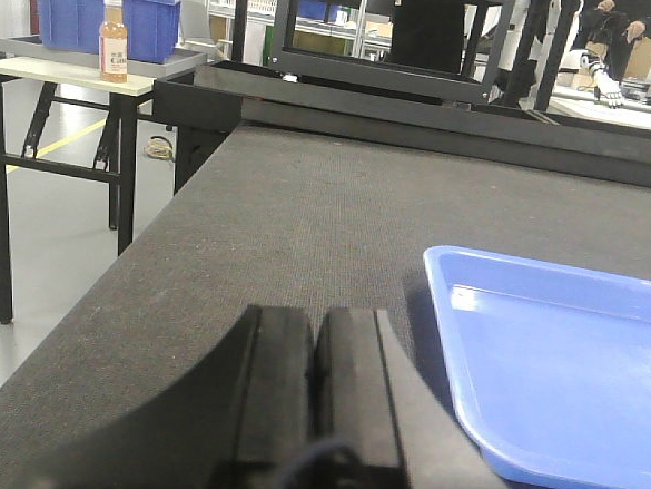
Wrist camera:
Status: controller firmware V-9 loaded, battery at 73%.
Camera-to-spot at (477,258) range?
49.6 centimetres.
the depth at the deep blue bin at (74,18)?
122.7 centimetres.
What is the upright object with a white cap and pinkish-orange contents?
It is a bottle with a label on it.
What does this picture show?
A gripper reaches over a dark tabletop with a shallow blue tray on it, in a workshop-like room with more tables, blue bins and equipment behind.
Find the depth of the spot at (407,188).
76.8 centimetres.
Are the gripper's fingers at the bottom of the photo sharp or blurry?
Blurry
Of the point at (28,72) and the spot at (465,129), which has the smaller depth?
The spot at (465,129).
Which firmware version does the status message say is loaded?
V-9
